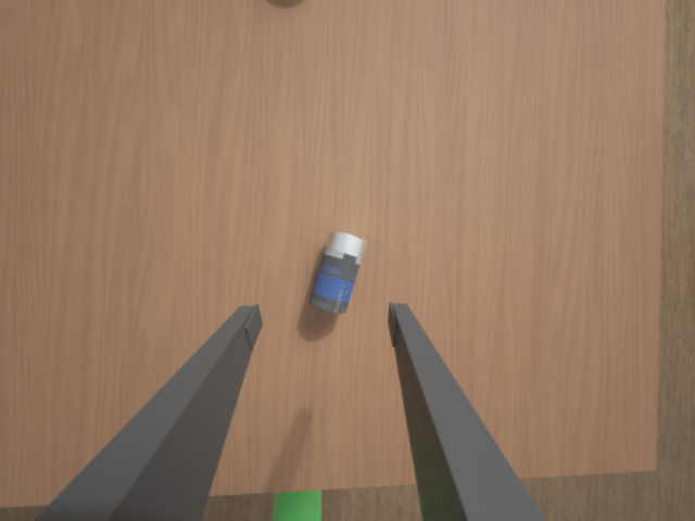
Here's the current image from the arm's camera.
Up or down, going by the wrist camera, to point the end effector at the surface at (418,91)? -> up
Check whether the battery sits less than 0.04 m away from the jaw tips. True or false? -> false
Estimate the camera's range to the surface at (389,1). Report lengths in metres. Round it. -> 0.20
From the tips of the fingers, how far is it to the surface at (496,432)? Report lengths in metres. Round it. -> 0.19
